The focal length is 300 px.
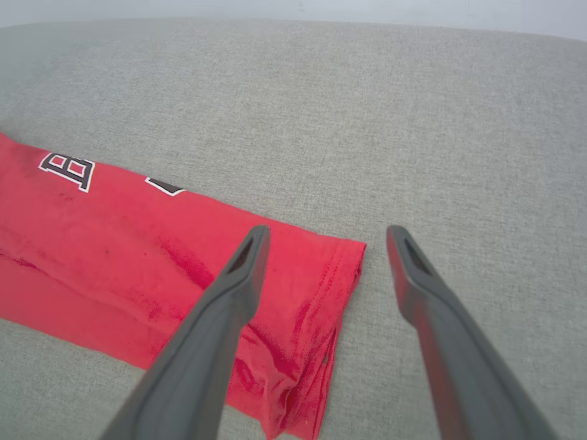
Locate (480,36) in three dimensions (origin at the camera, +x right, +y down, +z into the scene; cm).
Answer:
(21.0, -20.7, 30.7)

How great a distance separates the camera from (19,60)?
439 mm

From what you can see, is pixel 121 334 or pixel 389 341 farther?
pixel 121 334

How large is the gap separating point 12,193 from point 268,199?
0.22 meters

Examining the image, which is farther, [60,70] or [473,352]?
[60,70]

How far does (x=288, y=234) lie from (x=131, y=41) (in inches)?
14.80

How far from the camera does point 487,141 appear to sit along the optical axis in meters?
0.23

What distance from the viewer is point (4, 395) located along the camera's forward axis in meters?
0.22

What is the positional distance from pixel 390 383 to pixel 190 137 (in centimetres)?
25.6

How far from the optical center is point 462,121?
245 millimetres

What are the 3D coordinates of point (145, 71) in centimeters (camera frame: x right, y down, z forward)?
(-17.0, -17.1, 35.2)

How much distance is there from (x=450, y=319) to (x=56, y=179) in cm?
32.2

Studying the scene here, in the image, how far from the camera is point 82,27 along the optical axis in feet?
1.51

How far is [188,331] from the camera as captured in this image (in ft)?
0.23

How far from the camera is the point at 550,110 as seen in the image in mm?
241

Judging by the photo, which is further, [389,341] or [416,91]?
[416,91]

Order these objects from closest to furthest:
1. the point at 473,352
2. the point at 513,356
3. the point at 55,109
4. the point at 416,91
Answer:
the point at 473,352 → the point at 513,356 → the point at 416,91 → the point at 55,109

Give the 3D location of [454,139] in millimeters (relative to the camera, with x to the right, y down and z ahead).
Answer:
(135, -69, 238)

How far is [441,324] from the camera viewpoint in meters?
0.07

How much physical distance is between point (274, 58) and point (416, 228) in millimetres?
247

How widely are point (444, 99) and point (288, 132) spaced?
0.15 m

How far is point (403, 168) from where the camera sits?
0.23m

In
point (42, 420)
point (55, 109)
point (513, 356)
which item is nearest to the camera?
point (513, 356)
